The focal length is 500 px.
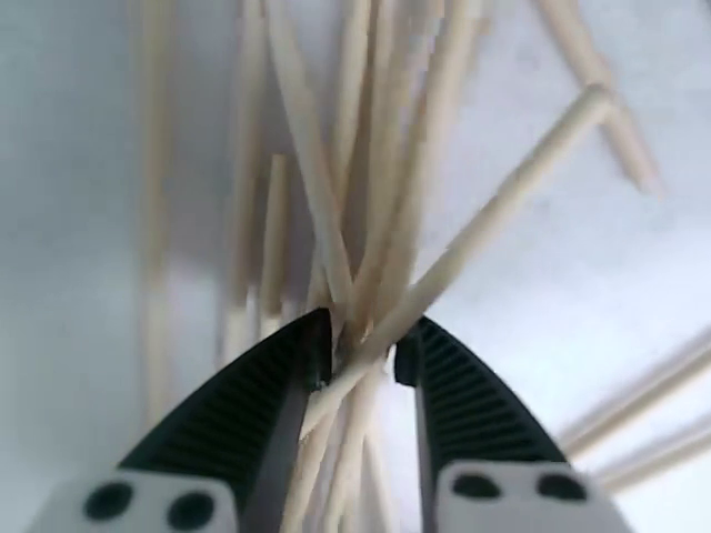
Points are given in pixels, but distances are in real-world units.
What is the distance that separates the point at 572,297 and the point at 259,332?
0.272 feet

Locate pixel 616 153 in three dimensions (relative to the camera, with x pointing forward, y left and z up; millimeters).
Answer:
(115, -57, 26)

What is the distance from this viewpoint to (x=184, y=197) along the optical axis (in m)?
0.119

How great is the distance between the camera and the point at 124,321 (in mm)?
132

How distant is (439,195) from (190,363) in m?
0.080

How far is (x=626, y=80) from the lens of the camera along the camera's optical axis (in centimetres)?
10.8

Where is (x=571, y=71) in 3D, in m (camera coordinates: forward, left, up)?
(0.108, -0.044, 0.042)

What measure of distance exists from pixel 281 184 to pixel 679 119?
0.298ft

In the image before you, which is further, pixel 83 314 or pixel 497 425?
pixel 83 314

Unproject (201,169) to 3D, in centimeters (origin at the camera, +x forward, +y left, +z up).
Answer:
(11.7, 3.8, 2.3)

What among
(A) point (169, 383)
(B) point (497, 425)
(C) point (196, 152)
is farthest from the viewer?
(A) point (169, 383)

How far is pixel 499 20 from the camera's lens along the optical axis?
0.104 metres

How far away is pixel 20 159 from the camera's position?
0.380 feet

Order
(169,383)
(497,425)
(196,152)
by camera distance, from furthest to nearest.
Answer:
1. (169,383)
2. (196,152)
3. (497,425)

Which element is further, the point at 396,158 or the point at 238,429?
the point at 396,158

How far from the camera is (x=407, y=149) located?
0.382 ft

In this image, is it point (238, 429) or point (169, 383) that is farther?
point (169, 383)

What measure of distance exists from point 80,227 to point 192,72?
0.155ft

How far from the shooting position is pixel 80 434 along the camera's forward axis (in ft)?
0.484

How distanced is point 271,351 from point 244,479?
0.036 meters

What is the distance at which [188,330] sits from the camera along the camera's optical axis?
13.3cm

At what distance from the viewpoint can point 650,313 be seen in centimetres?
13.1

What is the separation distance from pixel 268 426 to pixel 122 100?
7.7 cm
